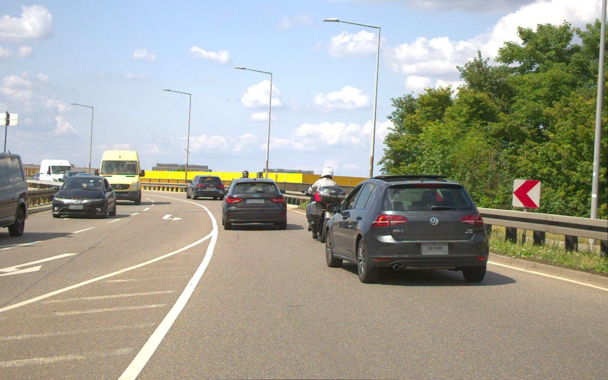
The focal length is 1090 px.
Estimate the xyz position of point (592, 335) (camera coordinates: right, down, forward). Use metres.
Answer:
(2.79, 1.42, 10.44)

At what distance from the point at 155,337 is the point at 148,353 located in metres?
0.92

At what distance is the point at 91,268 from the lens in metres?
17.4

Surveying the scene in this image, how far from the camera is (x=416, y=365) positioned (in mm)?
8719

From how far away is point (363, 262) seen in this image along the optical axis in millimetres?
15474

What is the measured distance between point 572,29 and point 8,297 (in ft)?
132

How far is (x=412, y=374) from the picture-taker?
27.1 feet

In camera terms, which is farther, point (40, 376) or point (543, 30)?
point (543, 30)

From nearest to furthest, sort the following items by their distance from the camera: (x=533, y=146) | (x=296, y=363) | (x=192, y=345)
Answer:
1. (x=296, y=363)
2. (x=192, y=345)
3. (x=533, y=146)

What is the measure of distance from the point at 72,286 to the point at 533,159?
25.6 m

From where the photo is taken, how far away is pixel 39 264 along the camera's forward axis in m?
17.9

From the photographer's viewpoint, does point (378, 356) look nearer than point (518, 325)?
Yes

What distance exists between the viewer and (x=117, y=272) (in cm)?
1654

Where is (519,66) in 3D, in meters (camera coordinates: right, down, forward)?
(10.53, -5.74, 52.43)

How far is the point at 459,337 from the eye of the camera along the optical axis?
10.1 meters

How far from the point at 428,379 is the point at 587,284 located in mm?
7810

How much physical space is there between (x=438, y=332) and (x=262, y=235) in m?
16.6

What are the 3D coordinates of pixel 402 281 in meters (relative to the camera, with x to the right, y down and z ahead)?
(1.28, 1.21, 13.79)

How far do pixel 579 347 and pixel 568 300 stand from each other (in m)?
3.65

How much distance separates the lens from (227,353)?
911cm

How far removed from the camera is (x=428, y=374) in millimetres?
8233

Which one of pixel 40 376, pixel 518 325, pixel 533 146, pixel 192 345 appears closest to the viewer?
pixel 40 376
